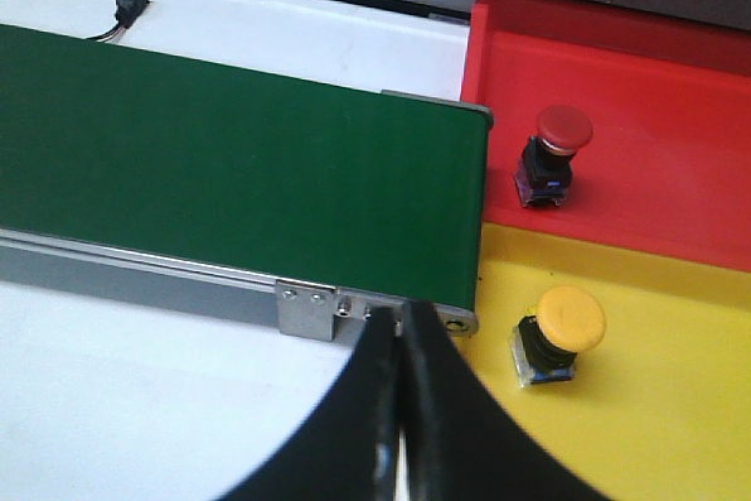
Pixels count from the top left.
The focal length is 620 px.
Would the red button at (x=567, y=128) be cut away before the middle if you cropped the photo bit by bit from its left side? Return JSON. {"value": "no"}
If I poke the red button at (x=567, y=128) on its right side, will it slide toward the centre of the photo? Return JSON. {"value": "yes"}
Moving the yellow tray at (x=684, y=406) away from the photo's centre by pushing: which side is the pusher on, left or right? Return JSON. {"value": "left"}
If you push the yellow button at (x=570, y=314) sideways from its right side, as seen from the camera, does it move toward the gripper or away from the gripper? Return JSON. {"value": "toward the gripper"}
